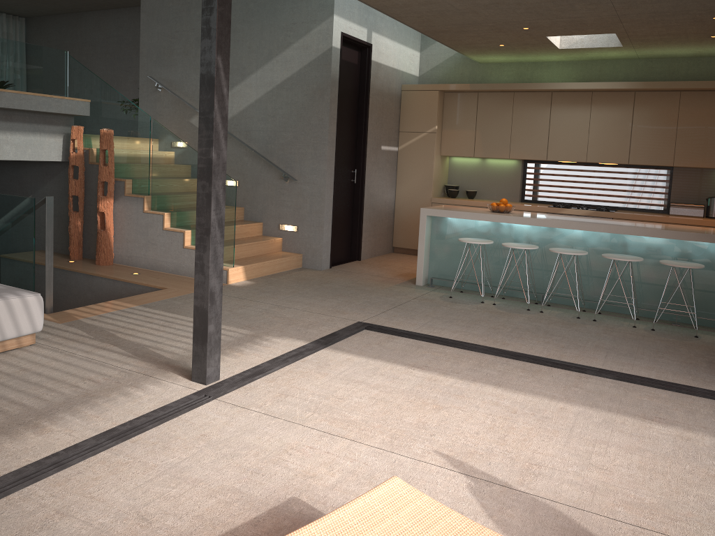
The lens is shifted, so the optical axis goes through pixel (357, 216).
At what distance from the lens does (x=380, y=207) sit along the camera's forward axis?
29.8ft

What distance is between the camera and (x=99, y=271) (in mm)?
7015

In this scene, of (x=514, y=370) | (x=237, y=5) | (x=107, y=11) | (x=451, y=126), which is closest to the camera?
(x=514, y=370)

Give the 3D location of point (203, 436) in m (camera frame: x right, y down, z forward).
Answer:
(-0.78, 1.12, 3.14)

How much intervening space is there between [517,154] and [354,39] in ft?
9.28

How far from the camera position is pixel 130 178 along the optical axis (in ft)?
24.4

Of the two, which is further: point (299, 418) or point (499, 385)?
point (499, 385)

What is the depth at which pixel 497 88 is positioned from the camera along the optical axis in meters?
8.62

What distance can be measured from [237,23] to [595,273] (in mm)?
5435

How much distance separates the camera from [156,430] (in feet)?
10.4

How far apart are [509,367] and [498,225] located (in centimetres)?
259

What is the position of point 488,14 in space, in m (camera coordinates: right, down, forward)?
(1.33, -2.05, 6.26)

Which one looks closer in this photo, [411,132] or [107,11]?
[411,132]

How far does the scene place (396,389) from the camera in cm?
393

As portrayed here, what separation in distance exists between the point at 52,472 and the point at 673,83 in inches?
301

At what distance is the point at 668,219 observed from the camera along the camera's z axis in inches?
302

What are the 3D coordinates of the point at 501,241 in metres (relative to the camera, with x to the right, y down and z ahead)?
(1.59, 0.28, 6.81)

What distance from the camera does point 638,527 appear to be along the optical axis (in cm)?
253

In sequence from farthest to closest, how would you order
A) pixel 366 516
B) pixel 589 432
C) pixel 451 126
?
1. pixel 451 126
2. pixel 589 432
3. pixel 366 516

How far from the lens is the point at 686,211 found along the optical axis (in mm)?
7917

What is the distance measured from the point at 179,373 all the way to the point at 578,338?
10.8 ft

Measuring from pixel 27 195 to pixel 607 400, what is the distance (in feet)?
24.8
